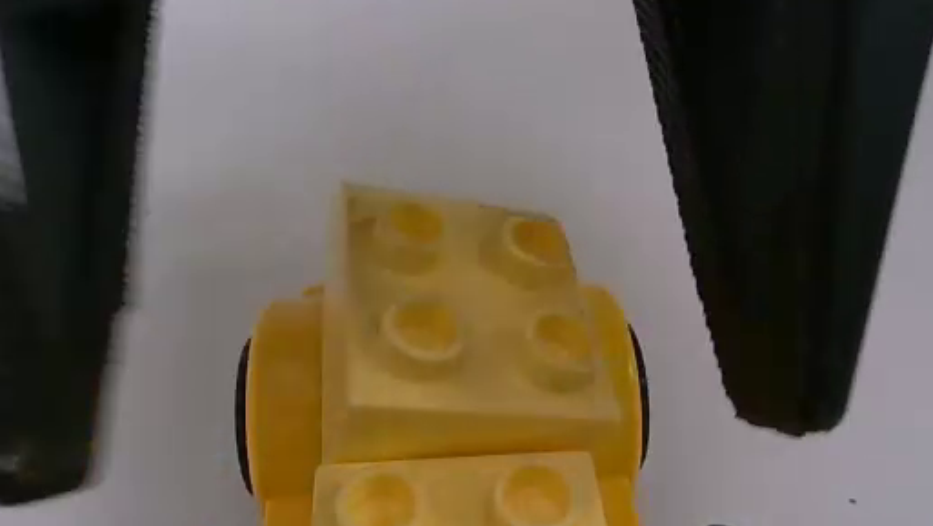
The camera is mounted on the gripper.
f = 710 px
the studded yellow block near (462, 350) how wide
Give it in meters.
0.035 meters.
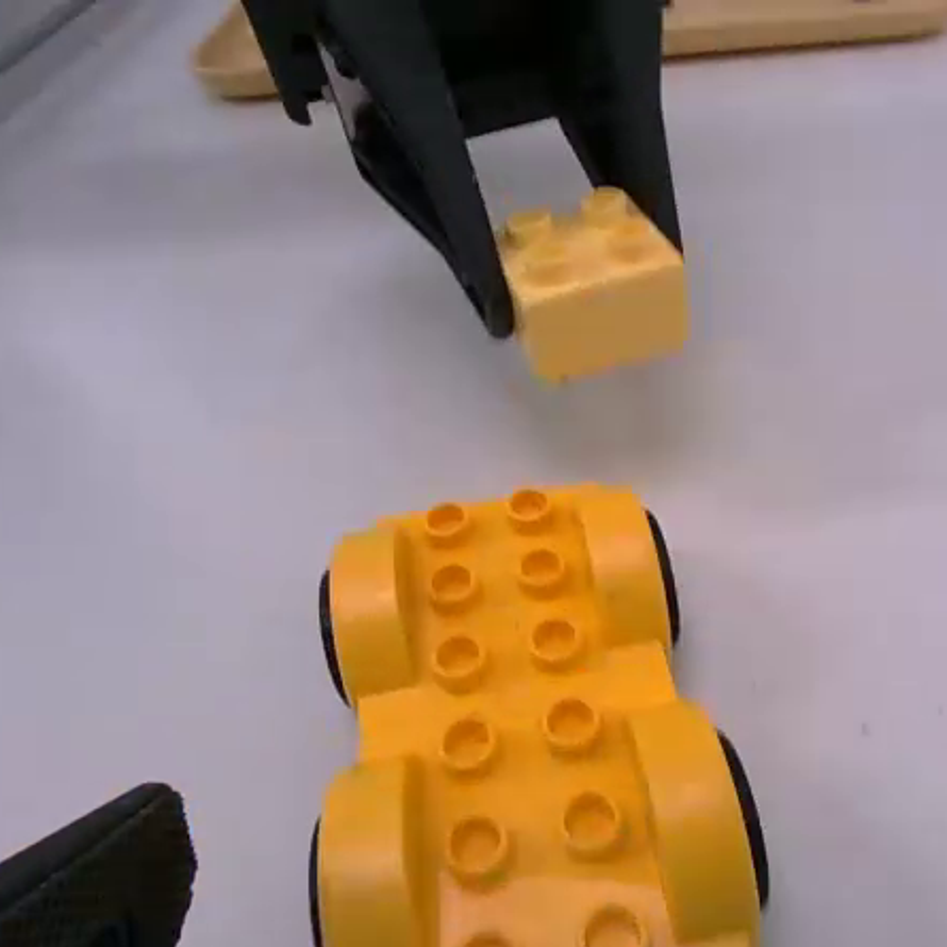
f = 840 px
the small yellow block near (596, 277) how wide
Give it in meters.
0.032 meters.
